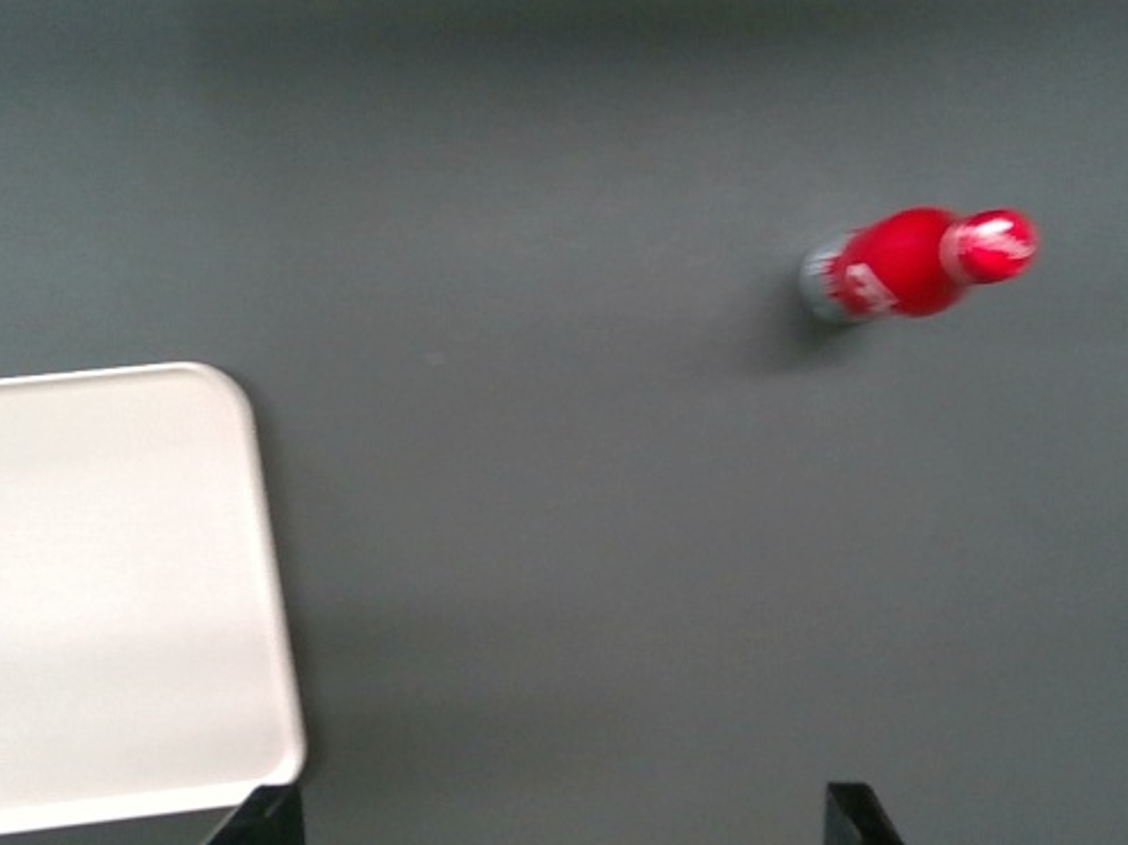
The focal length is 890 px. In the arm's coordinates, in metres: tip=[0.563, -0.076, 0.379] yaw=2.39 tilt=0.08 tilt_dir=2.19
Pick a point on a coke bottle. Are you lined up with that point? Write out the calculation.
Coke bottle: pixel (911, 259)
Spot straight below the gripper: (544, 495)
Offset right in the image: about 0.170 m
Offset up in the image: about 0.121 m
Image right, in the arm's axes = (cos(yaw), sin(yaw)) = (cos(2.39), sin(2.39)) = (-0.731, 0.683)
Image up, in the arm's axes = (-sin(yaw), cos(yaw)) = (-0.683, -0.731)
Move = offset right * image right + offset up * image up = 0.170 * (-0.731, 0.683) + 0.121 * (-0.683, -0.731) = (-0.207, 0.028) m
New position = tip + move = (0.563, -0.076) + (-0.207, 0.028) = (0.356, -0.048) m
Length of the move = sqrt((-0.207)^2 + 0.028^2) = 0.209 m
Lined up (within 0.02 m)? 0.209 >= 0.02, so no
